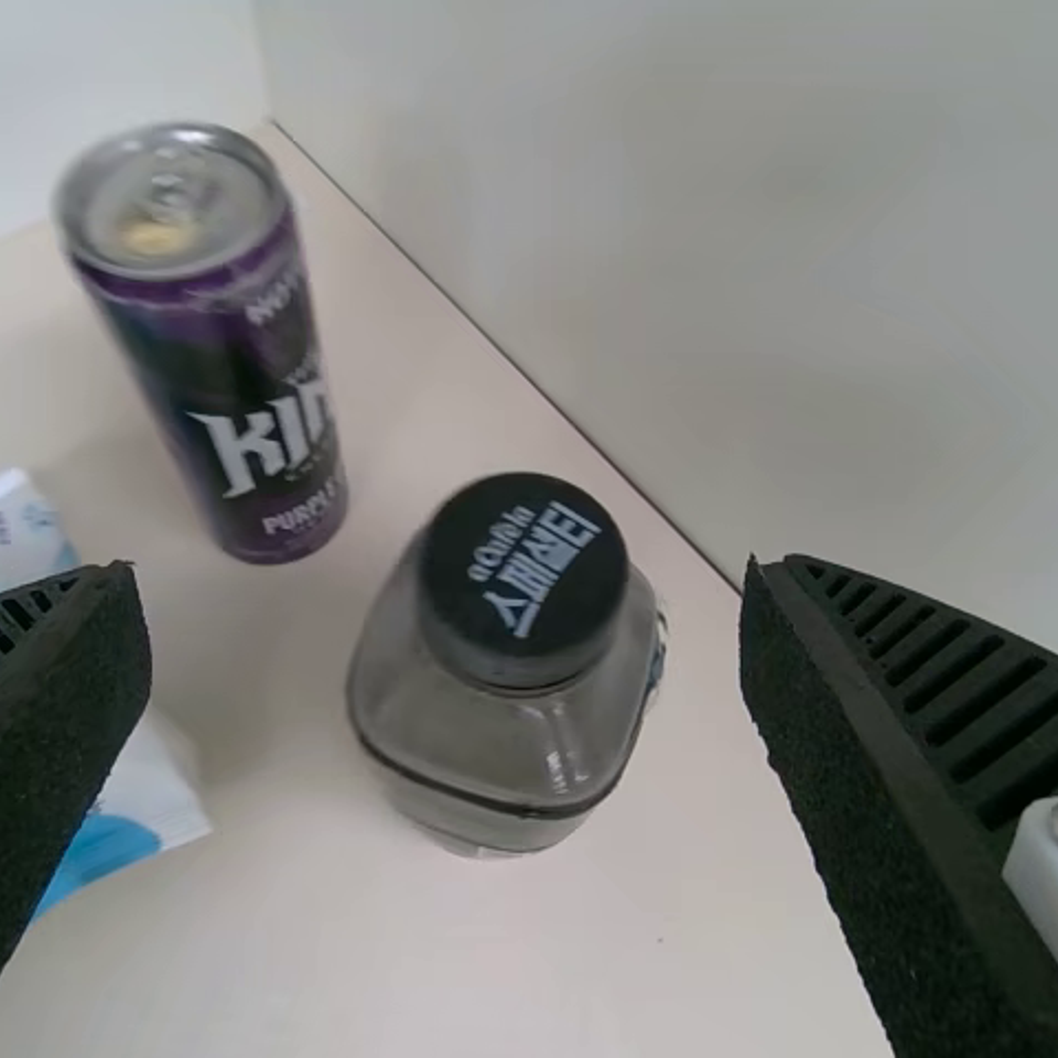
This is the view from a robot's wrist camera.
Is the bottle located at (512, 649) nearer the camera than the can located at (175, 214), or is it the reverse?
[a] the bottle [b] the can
[a] the bottle
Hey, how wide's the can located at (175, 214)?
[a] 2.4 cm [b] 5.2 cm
[b] 5.2 cm
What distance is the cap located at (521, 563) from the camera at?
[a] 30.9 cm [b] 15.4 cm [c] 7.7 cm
[b] 15.4 cm
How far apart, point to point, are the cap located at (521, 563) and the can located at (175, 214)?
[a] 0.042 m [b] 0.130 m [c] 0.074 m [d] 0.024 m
[b] 0.130 m
